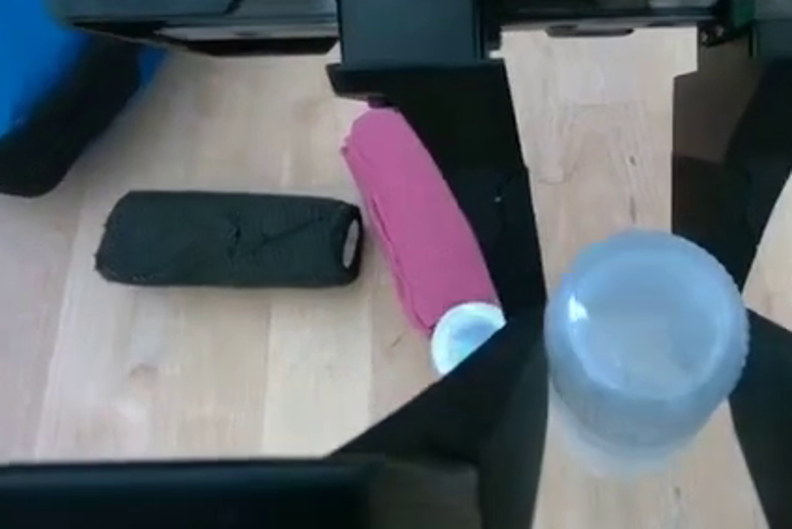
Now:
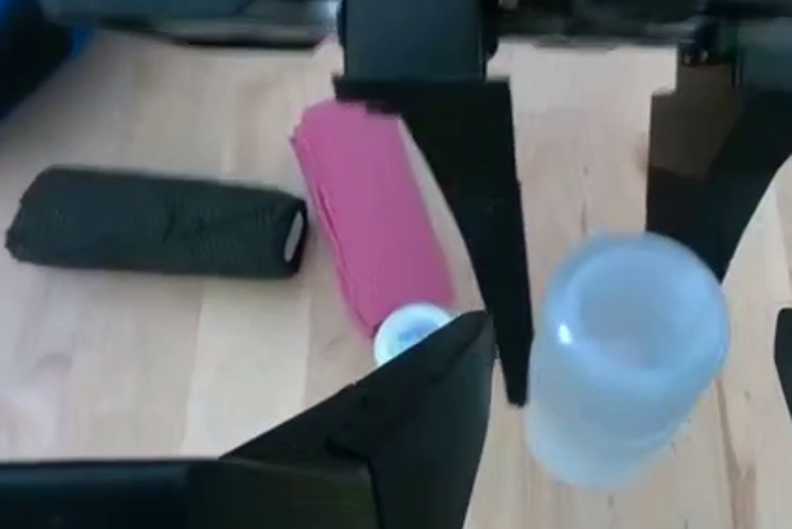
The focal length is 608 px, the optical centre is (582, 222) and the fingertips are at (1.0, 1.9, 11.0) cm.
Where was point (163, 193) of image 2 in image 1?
[228, 209]
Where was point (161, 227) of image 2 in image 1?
[229, 241]
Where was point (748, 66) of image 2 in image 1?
[764, 38]
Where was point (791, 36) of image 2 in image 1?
out of view
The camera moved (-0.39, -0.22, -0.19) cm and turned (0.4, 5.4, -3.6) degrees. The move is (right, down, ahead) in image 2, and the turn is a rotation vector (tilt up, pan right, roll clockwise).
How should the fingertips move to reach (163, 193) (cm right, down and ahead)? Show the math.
Match in image 1: (228, 209)
Lens distortion: small, but the parallax is too slight for a reliable depth
Depth ≈ 24.2 cm
Right of the camera ≈ -16.9 cm
Down from the camera ≈ -1.2 cm
From the fingertips = (right, down, depth) - fingertips = (-16.9, -1.2, 24.2) - (1.0, 1.9, 11.0) = (-17.9, -3.1, 13.2) cm
If I closed now, would that point be between the fingertips? no
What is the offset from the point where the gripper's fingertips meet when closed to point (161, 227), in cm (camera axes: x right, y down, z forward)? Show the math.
Match in image 1: (229, 241)
Lens distortion: small, but the parallax is too slight for a reliable depth
Depth ≈ 23.6 cm
Right of the camera ≈ -16.6 cm
Down from the camera ≈ 0.2 cm
From the fingertips = (right, down, depth) - fingertips = (-16.6, 0.2, 23.6) - (1.0, 1.9, 11.0) = (-17.6, -1.7, 12.6) cm
If I closed now, would that point be between the fingertips? no
